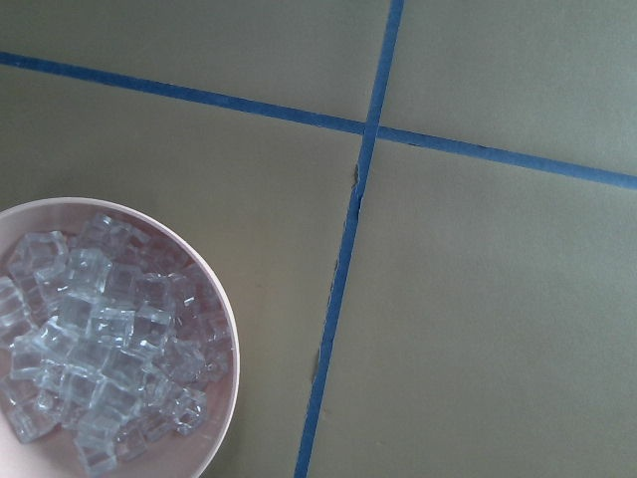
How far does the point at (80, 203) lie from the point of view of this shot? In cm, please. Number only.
27.4

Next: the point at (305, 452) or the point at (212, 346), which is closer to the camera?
point at (212, 346)

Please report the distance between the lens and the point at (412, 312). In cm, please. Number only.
36.9

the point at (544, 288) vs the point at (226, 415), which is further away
point at (544, 288)

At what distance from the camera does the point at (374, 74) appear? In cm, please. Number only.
36.7

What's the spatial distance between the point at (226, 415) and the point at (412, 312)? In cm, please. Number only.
16.6

